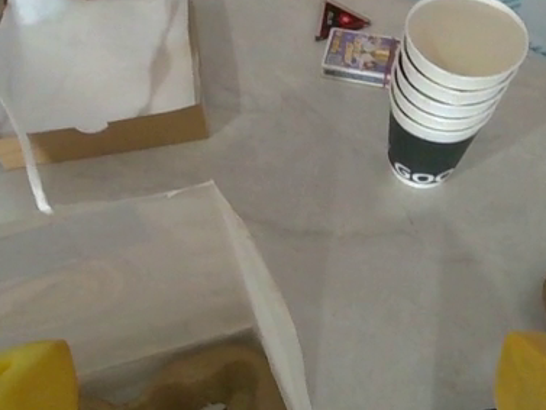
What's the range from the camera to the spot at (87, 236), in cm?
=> 26.9 cm.
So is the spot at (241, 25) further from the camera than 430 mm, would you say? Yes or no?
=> Yes.
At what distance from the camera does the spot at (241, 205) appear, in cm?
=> 54.6 cm.
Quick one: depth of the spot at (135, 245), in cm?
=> 29.0 cm.
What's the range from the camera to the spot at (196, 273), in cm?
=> 33.6 cm.
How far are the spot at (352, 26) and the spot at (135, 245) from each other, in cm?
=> 45.4 cm.
